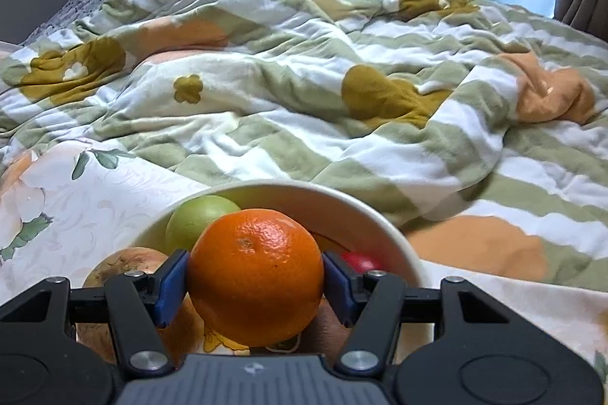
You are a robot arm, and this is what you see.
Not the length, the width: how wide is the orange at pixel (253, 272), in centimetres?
roughly 4.7 centimetres
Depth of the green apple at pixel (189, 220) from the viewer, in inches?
roughly 7.8 inches
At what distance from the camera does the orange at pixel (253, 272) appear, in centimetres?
roughly 11.1 centimetres
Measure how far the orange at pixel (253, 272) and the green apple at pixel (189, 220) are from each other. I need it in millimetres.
roughly 93 millimetres
